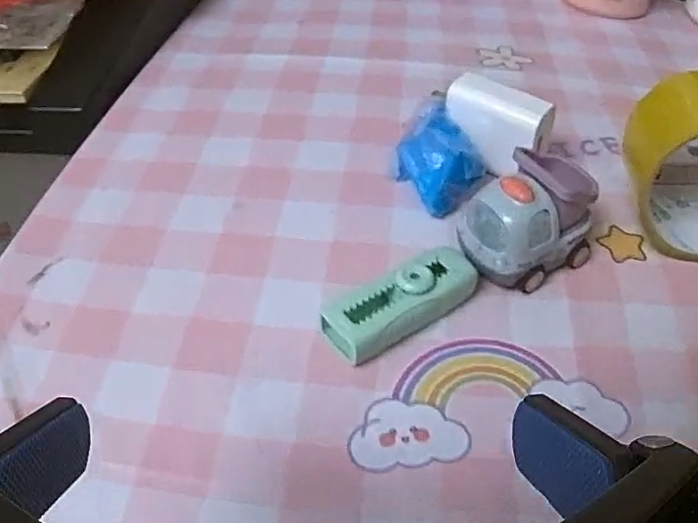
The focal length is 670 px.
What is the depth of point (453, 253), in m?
0.274
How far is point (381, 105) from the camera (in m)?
0.390
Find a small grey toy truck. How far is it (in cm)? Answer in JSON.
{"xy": [530, 221], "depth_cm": 25.7}
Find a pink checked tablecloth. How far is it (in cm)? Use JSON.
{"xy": [211, 180], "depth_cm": 34.3}
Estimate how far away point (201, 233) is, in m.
0.312
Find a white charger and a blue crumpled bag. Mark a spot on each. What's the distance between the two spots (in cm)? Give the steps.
White charger: at (498, 112), depth ≈ 30.9 cm
Blue crumpled bag: at (436, 159), depth ≈ 30.6 cm
Gap across the image ≈ 4.0 cm
Depth gap = 30.9 − 30.6 = 0.3 cm
Straight-line distance = √(gap across the image² + depth gap²) = √(4.0² + 0.3²) = 4.0 cm
